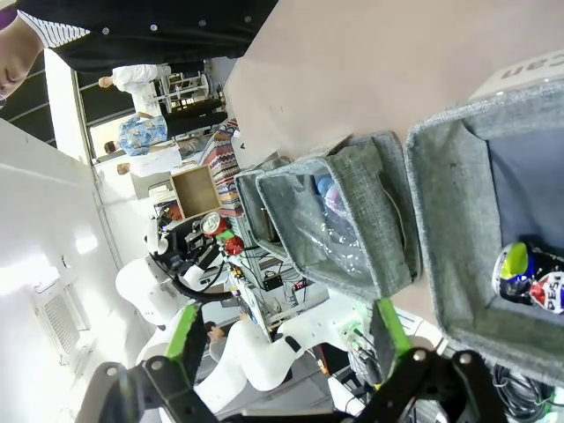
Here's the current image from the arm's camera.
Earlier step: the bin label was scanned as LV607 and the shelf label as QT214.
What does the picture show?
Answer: A sideways view from a robot gripper of grey fabric bins on a table, with a white robot arm and several people in the room.
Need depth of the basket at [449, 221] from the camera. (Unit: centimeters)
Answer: 30
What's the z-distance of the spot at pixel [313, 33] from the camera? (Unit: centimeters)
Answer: 46
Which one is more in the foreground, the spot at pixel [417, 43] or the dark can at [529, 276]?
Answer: dark can at [529, 276]
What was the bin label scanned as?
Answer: LV607
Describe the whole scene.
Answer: The view is turned on its side and shows a bright room with a white ceiling and several people standing about. Grey fabric bins sit on a light table, and one of them holds a dark, colourful can. A white robot arm and cables are visible near the bins.
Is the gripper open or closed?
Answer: It is open.
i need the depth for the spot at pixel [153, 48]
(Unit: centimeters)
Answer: 59
